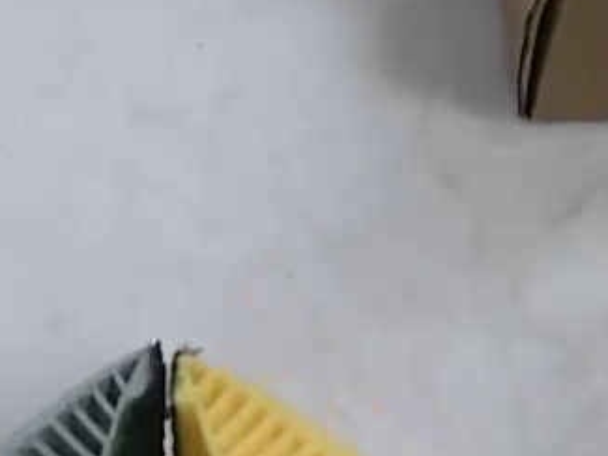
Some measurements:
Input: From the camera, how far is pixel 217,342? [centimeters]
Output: Approximately 19.5 cm.
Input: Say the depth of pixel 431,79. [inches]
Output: 9.0 in, roughly.
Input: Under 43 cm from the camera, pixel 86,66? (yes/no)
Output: yes
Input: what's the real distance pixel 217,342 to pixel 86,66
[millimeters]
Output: Best guess: 98 mm.
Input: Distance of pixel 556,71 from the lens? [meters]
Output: Approximately 0.201 m.
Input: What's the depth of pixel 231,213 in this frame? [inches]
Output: I'd say 8.4 in.
